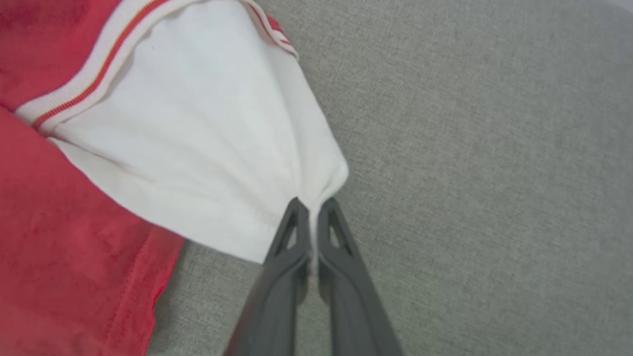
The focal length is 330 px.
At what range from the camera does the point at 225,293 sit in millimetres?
158

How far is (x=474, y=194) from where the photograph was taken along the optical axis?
0.606ft

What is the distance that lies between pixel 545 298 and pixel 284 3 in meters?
0.23

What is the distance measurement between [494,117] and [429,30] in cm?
6.8

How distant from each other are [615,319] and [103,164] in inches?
11.02

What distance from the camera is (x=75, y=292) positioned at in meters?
0.13

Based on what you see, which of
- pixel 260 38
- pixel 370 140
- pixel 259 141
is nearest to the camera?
pixel 259 141

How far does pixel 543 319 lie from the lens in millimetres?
173

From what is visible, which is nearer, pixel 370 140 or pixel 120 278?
pixel 120 278

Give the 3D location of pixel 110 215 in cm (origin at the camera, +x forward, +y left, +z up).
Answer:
(14.0, 9.0, -1.6)

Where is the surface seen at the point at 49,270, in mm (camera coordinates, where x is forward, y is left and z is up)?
(127, 109, -37)

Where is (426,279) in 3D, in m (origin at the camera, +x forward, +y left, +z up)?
(0.170, -0.057, -0.053)

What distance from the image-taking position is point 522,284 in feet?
0.58

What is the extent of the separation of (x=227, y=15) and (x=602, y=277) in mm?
239

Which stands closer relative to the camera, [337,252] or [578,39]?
[337,252]

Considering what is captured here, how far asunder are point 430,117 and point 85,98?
0.588 ft

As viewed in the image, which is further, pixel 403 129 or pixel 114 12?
pixel 403 129

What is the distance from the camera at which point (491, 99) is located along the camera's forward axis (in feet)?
0.66

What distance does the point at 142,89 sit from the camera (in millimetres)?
147

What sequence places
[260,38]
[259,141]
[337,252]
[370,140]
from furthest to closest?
[370,140] → [260,38] → [259,141] → [337,252]

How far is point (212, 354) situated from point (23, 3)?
18.4cm

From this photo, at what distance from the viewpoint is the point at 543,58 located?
0.716 feet

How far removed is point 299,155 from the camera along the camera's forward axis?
11.7 centimetres
